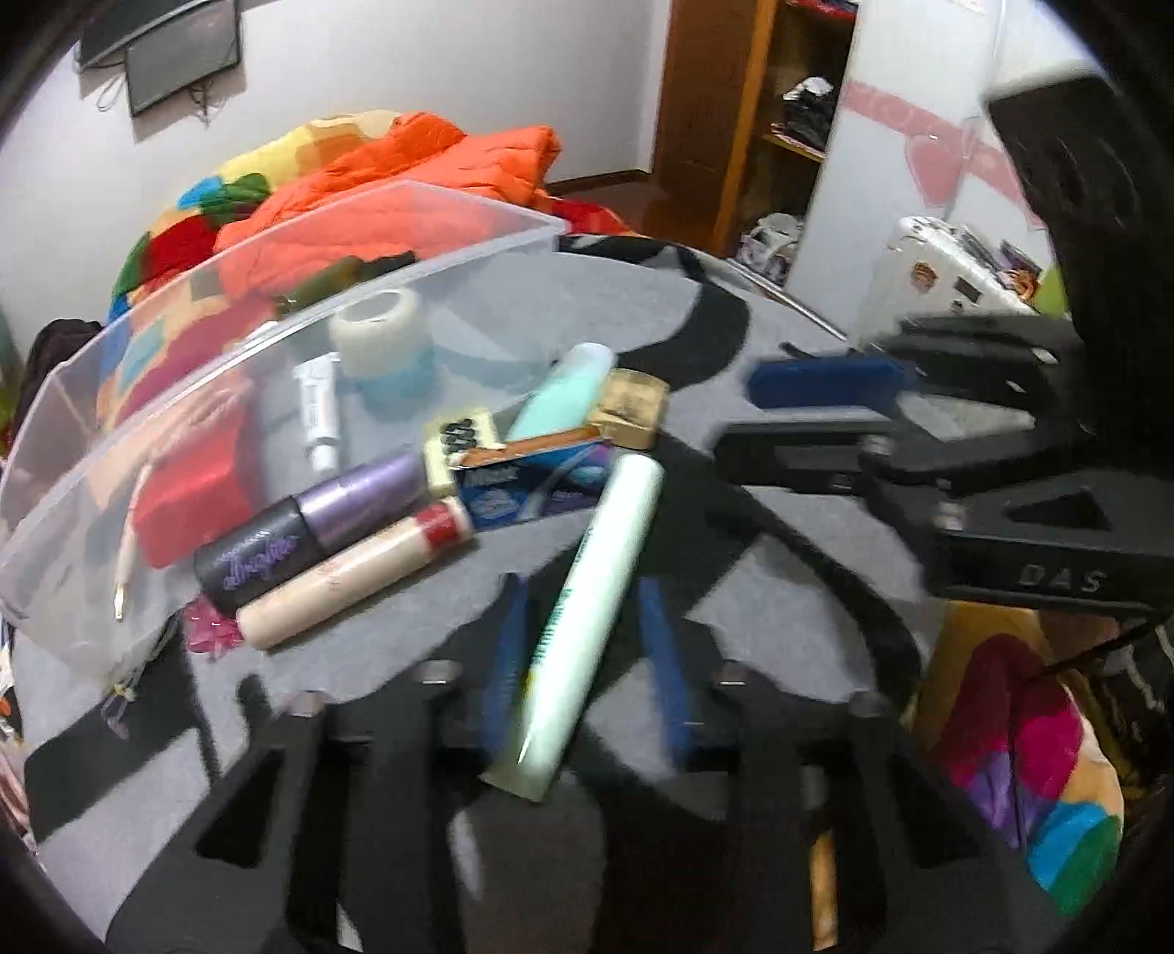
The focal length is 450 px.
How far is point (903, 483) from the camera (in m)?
0.078
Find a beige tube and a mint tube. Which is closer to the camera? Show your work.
Beige tube: at (409, 544), depth: about 12.4 cm
Mint tube: at (569, 654), depth: about 10.3 cm
Depths: 10.3 < 12.4
Closer to the camera: mint tube
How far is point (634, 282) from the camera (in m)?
0.250
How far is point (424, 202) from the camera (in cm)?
20.4
